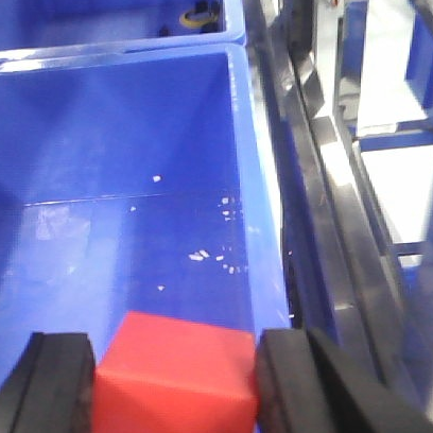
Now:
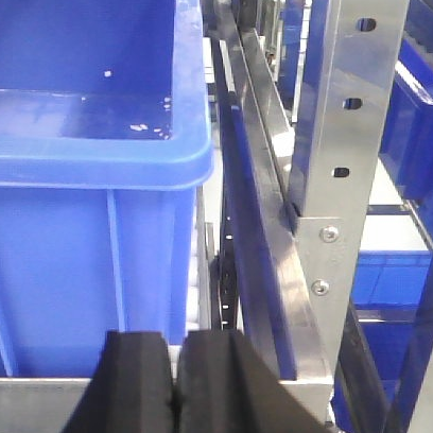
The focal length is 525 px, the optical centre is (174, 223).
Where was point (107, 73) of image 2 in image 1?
[157, 178]
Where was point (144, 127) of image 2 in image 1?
[205, 255]
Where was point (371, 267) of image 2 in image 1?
out of view
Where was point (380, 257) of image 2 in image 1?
out of view
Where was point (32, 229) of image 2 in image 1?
out of view
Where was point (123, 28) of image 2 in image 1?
[172, 137]
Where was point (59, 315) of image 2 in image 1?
out of view
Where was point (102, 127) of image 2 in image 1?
[159, 258]
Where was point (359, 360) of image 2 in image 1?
out of view
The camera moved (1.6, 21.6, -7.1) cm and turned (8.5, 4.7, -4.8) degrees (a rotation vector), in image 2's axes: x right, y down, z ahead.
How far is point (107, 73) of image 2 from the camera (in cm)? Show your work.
Match in image 1: (157, 178)
Lens distortion: small
With the camera's turn undone = (157, 178) rotated by (-8.5, -4.7, 4.8) degrees = (114, 253)
Shift in y = 253 - 73 = 180 px
Pixels from centre = 253 - 223 = 30 px
Depth = (focal length * move down - pixels from centre * move ahead) / shift = (525 * 21.6 - 30 * (-7.1)) / 180 = (11340 - (-213)) / 180 = 11553 / 180 = 64.2 cm
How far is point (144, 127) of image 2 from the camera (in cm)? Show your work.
Match in image 1: (205, 255)
Lens distortion: small
With the camera's turn undone = (205, 255) rotated by (-8.5, -4.7, 4.8) degrees = (156, 335)
Shift in y = 335 - 127 = 208 px
Pixels from centre = 335 - 223 = 112 px
Depth = (focal length * move down - pixels from centre * move ahead) / shift = (525 * 21.6 - 112 * (-7.1)) / 208 = (11340 - (-795.2)) / 208 = 12135.2 / 208 = 58.3 cm
